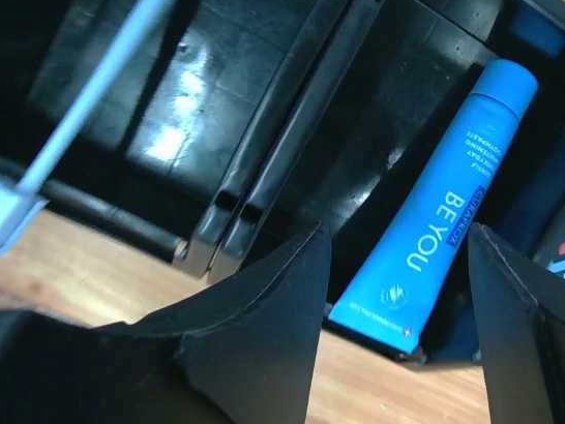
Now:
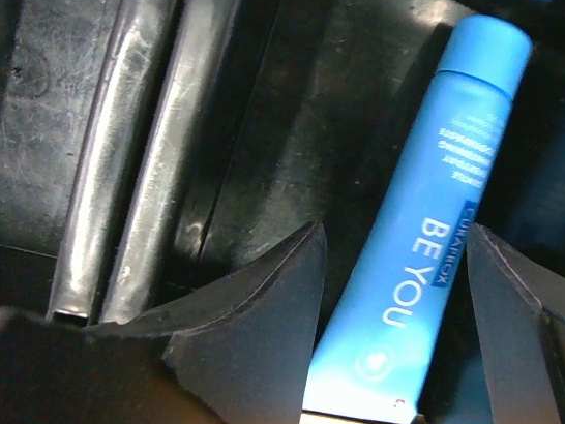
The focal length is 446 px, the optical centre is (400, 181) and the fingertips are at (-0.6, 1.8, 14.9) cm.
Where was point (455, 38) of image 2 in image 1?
[487, 73]
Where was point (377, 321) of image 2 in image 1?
[401, 262]
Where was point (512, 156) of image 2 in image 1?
[513, 158]
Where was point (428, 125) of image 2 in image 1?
[459, 128]
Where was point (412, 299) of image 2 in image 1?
[430, 249]
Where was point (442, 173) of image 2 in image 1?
[465, 162]
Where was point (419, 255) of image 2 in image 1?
[440, 218]
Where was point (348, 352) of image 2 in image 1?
[376, 284]
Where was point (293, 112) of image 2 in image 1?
[362, 106]
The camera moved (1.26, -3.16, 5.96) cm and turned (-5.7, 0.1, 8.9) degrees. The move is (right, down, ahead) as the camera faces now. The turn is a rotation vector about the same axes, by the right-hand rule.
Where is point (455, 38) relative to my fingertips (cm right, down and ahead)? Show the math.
Match in image 1: (487, 73)
Lens distortion: small
Without the rotation = (487, 73) rotated by (5.7, -0.1, -8.9) degrees = (467, 12)
Disparity in y = 12 − 38 = -26 px
Pixels from centre = 12 − 181 = -169 px
Depth = (focal length × move down − pixels from centre × move ahead) / disparity = (446 × (-3.16) − (-169) × 5.96) / (-26) = (-1409.36 − (-1007.24)) / (-26) = -402.12 / (-26) = 15.5 cm
Right of the camera = (x − centre x) × depth / focal length = (455 − 400) × 15.5 / 446 = 1.9 cm
Down from the camera = (y − centre y) × depth / focal length = (38 − 181) × 15.5 / 446 = -5.0 cm
From the fingertips = (right, down, depth) − fingertips = (1.9, -5.0, 15.5) − (-0.6, 1.8, 14.9) = (2.5, -6.8, 0.6) cm
If I closed now, would that point be between the fingertips? no
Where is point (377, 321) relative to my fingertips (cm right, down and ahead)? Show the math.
Match in image 1: (401, 262)
Lens distortion: small
Without the rotation = (401, 262) rotated by (5.7, -0.1, -8.9) degrees = (409, 216)
Disparity in y = 216 − 321 = -105 px
Pixels from centre = 216 − 181 = 35 px
Depth = (focal length × move down − pixels from centre × move ahead) / disparity = (446 × (-3.16) − 35 × 5.96) / (-105) = (-1409.36 − 208.6) / (-105) = -1617.96 / (-105) = 15.4 cm
Right of the camera = (x − centre x) × depth / focal length = (377 − 400) × 15.4 / 446 = -0.8 cm
Down from the camera = (y − centre y) × depth / focal length = (321 − 181) × 15.4 / 446 = 4.8 cm
From the fingertips = (right, down, depth) − fingertips = (-0.8, 4.8, 15.4) − (-0.6, 1.8, 14.9) = (-0.2, 3.0, 0.5) cm
If I closed now, would that point be between the fingertips? no
